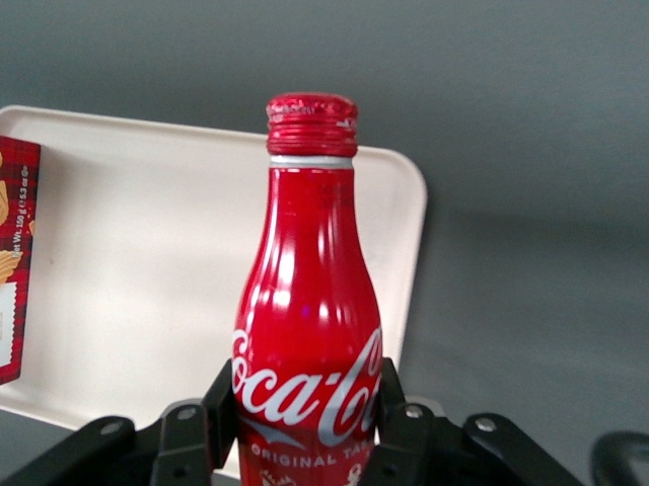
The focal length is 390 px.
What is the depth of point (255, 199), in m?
0.305
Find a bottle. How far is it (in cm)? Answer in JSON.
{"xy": [307, 348], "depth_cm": 11.5}
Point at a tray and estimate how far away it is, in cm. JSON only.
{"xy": [149, 217], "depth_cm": 32.1}
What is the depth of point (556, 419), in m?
0.271
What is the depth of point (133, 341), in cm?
32.4
